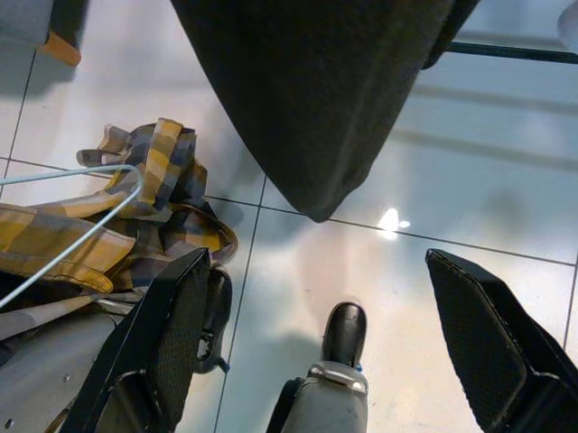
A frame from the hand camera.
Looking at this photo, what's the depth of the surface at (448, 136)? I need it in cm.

around 66.7 cm

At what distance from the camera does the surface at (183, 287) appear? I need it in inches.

around 3.6 in

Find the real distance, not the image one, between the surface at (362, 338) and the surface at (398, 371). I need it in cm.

around 8.6 cm

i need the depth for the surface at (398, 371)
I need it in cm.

around 63.6 cm

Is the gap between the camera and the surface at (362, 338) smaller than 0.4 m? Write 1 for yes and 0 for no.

0

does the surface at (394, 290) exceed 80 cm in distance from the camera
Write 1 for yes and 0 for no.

0

